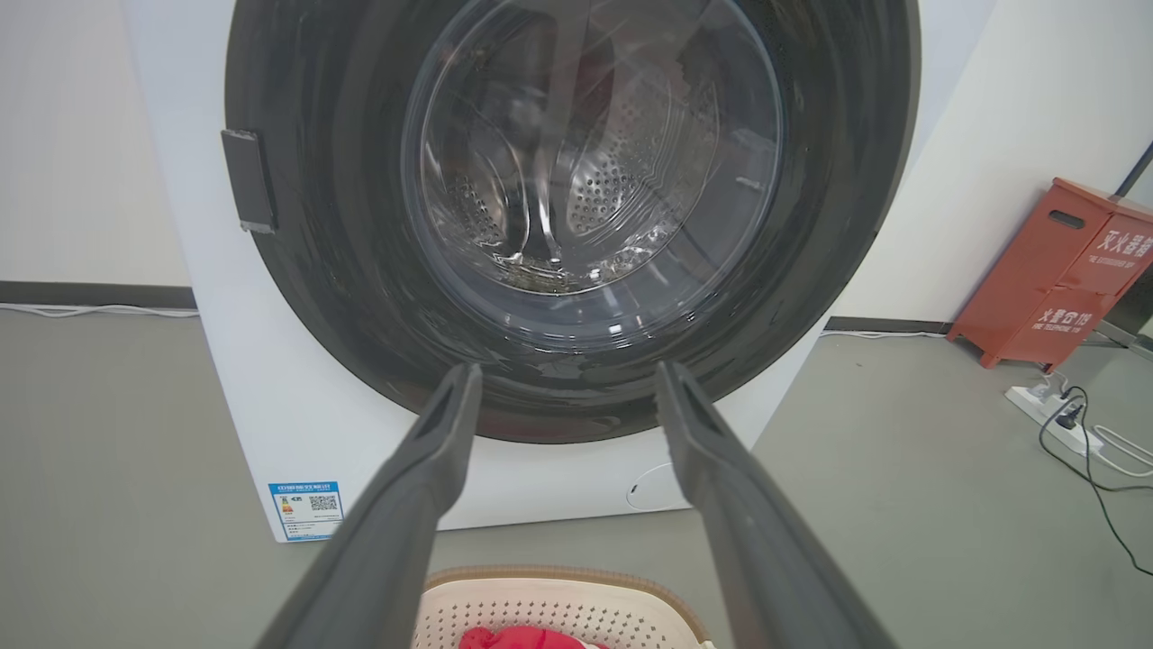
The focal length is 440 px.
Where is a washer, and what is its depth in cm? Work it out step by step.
Position in the image: (554, 190)
Opposite edges: (189, 270), (853, 270)
Size in the image = 853 − 189 = 664 px
True size ≈ 53.2 cm
Distance from the camera = focal length × true size / size in the image = 440 × 53.2 / 664 = 35.3 cm
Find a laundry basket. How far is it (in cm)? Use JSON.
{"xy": [610, 609], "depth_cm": 42.6}
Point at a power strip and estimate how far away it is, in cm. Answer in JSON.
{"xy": [1039, 408], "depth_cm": 93.4}
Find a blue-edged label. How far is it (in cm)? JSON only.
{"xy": [306, 501], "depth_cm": 46.8}
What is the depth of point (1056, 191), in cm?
102.7
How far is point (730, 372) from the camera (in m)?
0.426
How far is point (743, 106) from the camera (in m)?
0.337
